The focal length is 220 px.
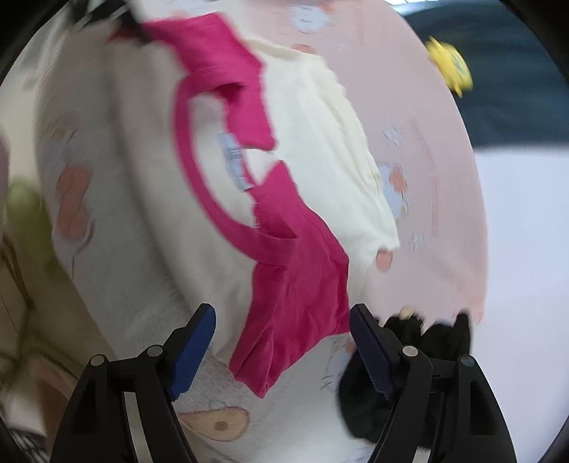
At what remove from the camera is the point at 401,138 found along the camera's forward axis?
0.44 metres

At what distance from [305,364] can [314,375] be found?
0.03 metres

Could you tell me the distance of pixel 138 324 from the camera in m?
0.12

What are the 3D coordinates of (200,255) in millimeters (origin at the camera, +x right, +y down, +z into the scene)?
(-59, 8, 148)

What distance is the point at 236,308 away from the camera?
0.16 metres

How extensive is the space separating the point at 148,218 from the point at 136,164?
0.132 feet

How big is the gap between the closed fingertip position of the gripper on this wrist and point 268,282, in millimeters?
50

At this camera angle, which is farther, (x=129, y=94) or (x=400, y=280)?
(x=400, y=280)

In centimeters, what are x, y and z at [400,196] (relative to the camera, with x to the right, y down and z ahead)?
(29.8, -12.0, 48.7)

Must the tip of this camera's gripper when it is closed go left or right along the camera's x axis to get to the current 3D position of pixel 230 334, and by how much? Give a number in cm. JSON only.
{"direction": "left", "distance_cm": 4.1}

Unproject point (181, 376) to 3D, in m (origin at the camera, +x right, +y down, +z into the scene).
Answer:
(-0.039, 0.051, 0.067)

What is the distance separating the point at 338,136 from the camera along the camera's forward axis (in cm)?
39.6

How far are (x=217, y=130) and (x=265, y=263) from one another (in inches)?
5.09

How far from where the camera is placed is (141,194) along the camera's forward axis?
0.12 m

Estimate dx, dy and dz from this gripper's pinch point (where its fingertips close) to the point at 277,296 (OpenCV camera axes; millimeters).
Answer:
(-6, 5, 43)

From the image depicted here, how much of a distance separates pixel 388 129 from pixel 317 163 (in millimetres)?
284

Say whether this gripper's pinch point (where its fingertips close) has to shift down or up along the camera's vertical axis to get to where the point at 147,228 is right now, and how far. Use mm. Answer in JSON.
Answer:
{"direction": "up", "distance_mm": 48}

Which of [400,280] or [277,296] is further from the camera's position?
[400,280]

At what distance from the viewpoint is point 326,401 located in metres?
0.25

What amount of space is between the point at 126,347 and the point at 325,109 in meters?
0.48

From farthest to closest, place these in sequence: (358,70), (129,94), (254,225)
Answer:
(358,70) → (254,225) → (129,94)

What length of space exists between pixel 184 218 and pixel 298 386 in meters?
0.22

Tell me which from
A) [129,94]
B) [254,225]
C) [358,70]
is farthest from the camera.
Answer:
[358,70]

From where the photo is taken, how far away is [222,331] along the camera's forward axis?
151 mm

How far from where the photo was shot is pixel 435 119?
0.40 metres

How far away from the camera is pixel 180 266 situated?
14.0 cm
